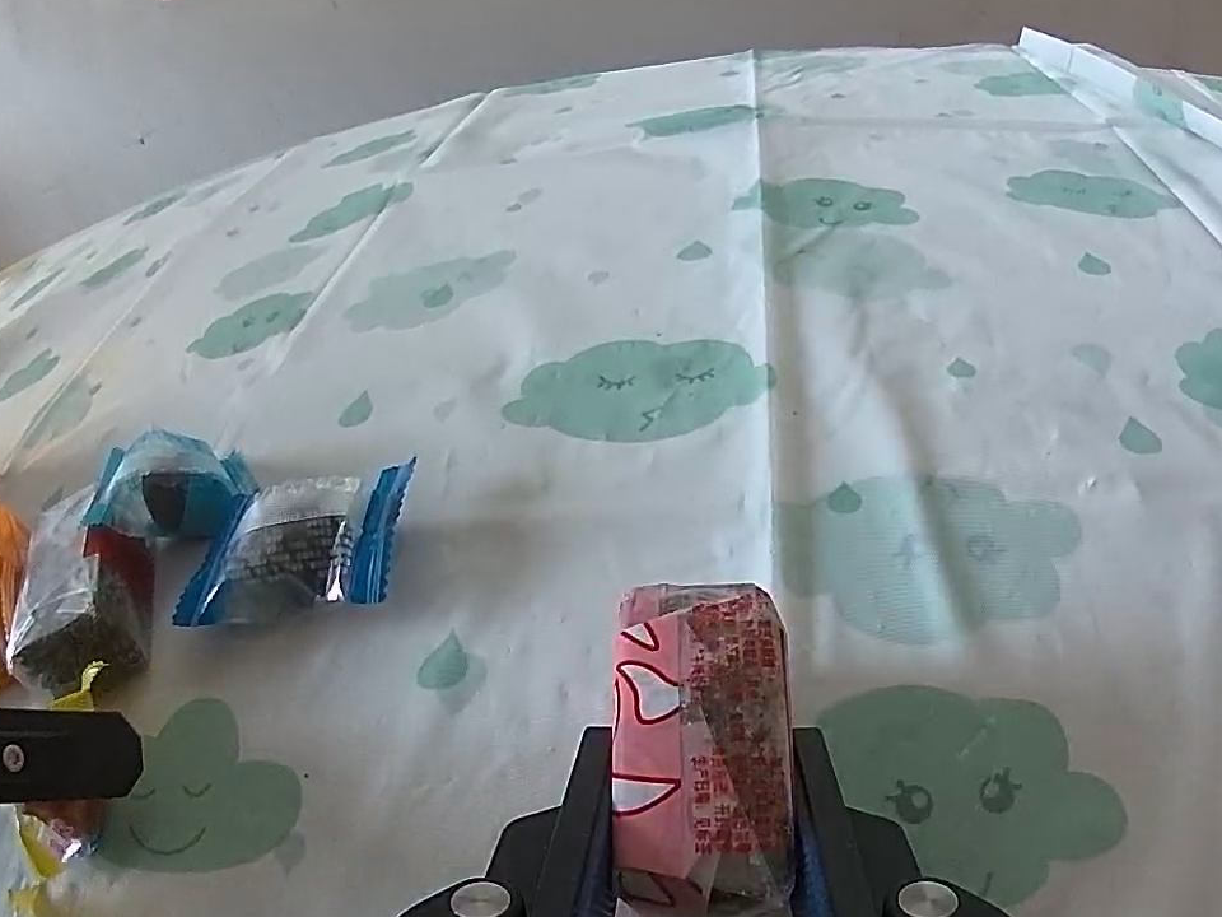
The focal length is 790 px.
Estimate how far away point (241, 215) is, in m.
0.387
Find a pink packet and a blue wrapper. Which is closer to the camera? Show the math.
Pink packet: pixel (704, 711), depth ≈ 10.3 cm
Blue wrapper: pixel (301, 544), depth ≈ 16.3 cm
Comparison: 10.3 < 16.3
Answer: pink packet
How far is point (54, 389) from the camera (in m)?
0.298
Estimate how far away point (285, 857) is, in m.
0.130
